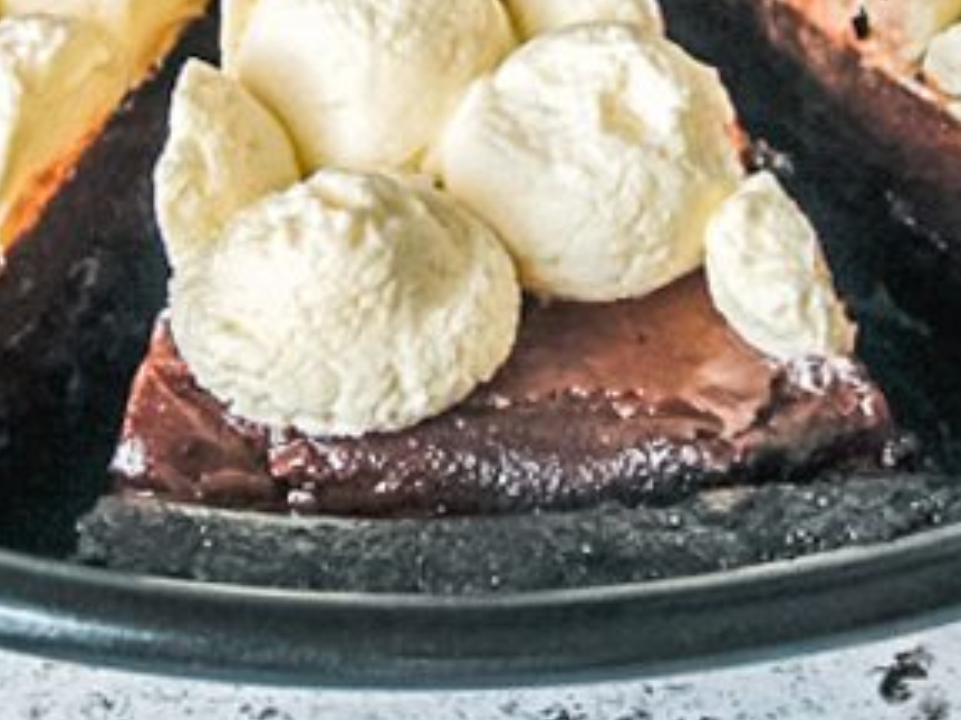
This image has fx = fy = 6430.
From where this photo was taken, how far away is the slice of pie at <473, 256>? 22 inches
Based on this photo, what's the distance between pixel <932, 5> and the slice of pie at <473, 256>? 2 inches
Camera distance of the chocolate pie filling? 22 inches
